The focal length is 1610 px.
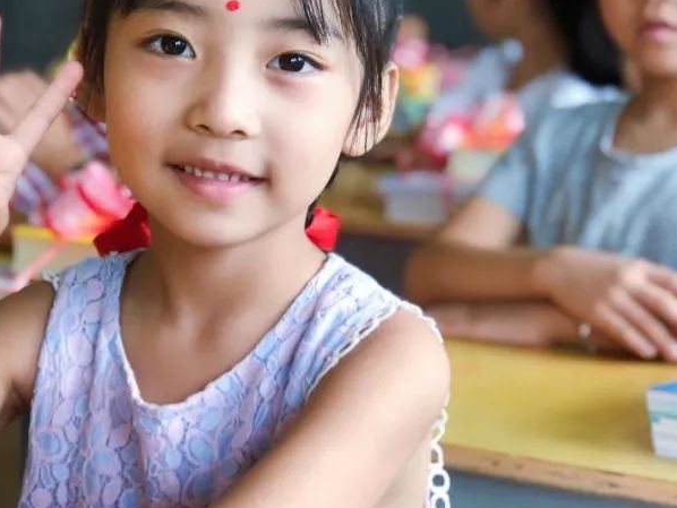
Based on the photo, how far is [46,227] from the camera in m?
2.10

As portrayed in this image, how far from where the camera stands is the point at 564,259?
1979 mm

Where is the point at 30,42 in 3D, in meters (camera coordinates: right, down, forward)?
(-1.51, -1.04, 7.80)

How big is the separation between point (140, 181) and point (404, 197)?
6.03ft

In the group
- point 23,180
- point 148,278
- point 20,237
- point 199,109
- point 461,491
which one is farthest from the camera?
point 23,180

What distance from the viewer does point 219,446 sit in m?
1.23

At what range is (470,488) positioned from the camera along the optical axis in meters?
1.57

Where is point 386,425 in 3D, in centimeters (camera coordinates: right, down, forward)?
(3, 12, 114)

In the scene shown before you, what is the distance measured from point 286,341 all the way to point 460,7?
18.2 feet

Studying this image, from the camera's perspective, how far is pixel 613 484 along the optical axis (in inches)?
58.0

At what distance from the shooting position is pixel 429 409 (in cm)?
118

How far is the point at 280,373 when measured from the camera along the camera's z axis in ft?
4.01

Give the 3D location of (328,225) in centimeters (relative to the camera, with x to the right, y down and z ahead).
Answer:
(-1, -2, 141)

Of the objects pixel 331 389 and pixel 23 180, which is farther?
pixel 23 180

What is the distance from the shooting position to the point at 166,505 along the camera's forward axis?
1246 millimetres

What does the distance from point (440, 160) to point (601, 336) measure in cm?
154

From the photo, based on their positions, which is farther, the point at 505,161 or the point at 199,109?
the point at 505,161

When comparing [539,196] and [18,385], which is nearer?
[18,385]

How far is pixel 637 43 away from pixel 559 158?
0.22m

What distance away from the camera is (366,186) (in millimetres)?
3362

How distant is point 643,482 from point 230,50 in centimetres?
59

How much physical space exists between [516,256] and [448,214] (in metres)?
0.87

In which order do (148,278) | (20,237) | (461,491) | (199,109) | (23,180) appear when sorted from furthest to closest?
(23,180), (20,237), (461,491), (148,278), (199,109)
